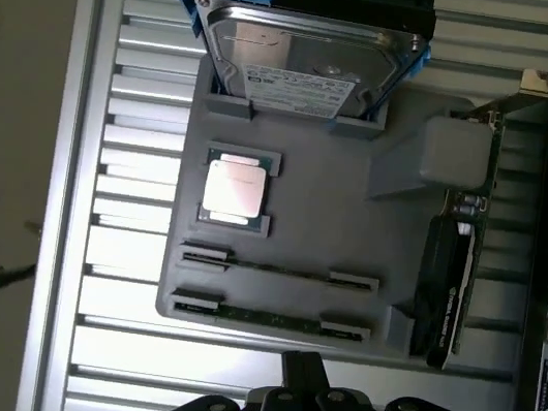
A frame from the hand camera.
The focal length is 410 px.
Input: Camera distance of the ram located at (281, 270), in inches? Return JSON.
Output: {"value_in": 12.1}
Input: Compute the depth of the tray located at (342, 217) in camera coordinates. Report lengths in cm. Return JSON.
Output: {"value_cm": 31.2}
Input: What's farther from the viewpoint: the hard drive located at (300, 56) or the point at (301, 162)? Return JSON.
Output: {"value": "point at (301, 162)"}
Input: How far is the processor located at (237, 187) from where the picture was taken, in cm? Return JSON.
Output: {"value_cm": 29.8}
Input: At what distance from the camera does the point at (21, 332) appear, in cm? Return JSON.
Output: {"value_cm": 117.9}
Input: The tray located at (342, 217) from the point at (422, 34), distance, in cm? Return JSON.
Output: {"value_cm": 16.5}
